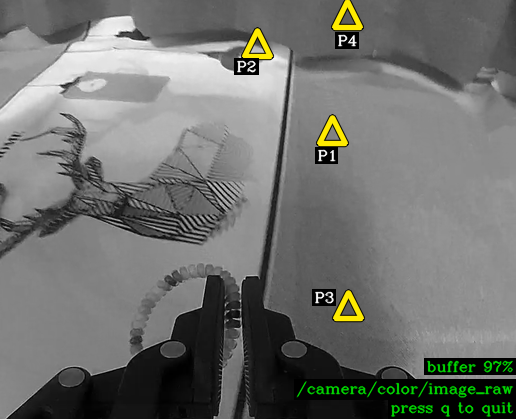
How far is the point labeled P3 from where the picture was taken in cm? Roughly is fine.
17 centimeters or so.
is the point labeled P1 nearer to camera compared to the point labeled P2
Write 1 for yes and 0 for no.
1
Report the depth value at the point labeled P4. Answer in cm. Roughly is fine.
It's about 29 centimeters away.
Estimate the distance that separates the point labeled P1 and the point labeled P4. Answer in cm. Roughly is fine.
Close to 14 centimeters.
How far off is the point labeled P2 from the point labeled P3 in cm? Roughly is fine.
It's about 36 centimeters.
